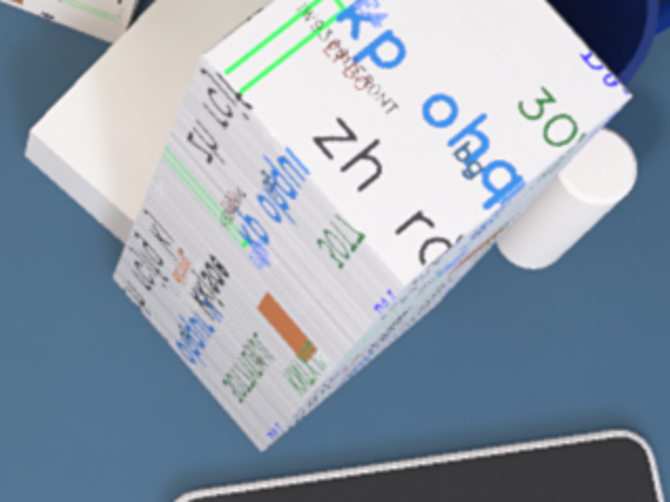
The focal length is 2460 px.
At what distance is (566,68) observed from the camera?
1.901ft

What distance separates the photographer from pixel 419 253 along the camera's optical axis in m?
0.561

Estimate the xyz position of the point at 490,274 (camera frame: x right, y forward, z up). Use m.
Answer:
(0.049, 0.783, -0.007)

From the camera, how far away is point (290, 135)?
563 mm

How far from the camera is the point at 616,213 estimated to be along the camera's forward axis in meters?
0.797

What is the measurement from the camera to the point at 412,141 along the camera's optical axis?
22.35 inches

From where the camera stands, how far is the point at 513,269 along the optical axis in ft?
2.576

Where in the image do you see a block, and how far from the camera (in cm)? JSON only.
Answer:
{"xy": [158, 61], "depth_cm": 75.4}

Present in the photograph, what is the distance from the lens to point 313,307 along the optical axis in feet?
2.037

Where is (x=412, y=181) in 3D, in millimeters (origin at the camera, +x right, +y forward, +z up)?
(18, 565, 16)

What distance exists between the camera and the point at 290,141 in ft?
1.845

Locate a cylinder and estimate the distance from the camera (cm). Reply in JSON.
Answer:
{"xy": [572, 202], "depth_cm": 72.0}
